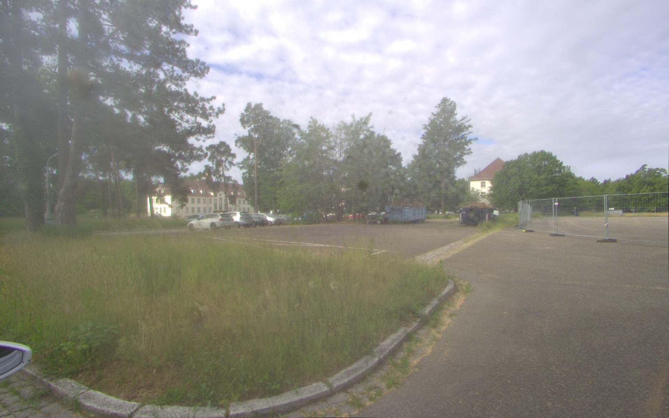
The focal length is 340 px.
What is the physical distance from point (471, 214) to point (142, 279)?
2819 cm

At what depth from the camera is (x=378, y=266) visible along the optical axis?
24.6 ft

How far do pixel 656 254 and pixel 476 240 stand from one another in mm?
7369

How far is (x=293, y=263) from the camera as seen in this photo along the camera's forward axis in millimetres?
6411

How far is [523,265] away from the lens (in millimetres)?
9375

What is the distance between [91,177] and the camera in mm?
77565

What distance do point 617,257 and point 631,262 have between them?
3.15 ft

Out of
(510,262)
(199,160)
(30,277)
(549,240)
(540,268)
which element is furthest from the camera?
(199,160)

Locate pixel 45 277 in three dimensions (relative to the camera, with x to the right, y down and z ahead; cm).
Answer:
(-403, 84, 477)

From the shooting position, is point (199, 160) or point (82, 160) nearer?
point (82, 160)

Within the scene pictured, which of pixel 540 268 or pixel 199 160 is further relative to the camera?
pixel 199 160

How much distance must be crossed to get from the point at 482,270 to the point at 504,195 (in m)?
67.2

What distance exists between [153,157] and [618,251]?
23.7 metres

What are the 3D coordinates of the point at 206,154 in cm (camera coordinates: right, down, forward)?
(-849, -384, 2261)

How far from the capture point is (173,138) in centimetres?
1883

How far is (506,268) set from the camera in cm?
889

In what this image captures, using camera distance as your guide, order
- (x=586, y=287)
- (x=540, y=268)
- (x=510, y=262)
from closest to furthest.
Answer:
(x=586, y=287)
(x=540, y=268)
(x=510, y=262)

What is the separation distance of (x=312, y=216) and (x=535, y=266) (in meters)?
29.5

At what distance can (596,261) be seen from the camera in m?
9.97

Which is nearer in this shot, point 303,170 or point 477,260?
point 477,260

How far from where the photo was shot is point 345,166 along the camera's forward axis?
1279 inches

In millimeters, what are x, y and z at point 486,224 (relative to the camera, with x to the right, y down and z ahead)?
(11759, 656, 26576)

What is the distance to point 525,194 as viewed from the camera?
7297 cm
